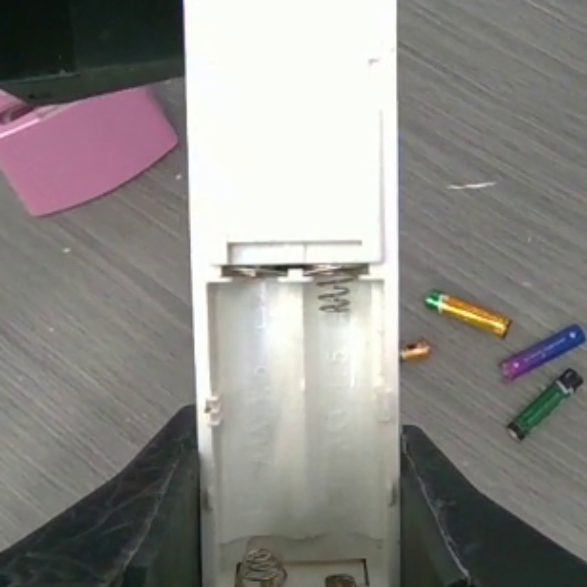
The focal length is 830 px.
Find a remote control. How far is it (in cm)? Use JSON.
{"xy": [292, 364], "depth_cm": 13.1}
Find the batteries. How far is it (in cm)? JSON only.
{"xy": [547, 349], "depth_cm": 39.6}
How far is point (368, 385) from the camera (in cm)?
13.1
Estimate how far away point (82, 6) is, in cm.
15.7
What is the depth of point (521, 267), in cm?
41.9
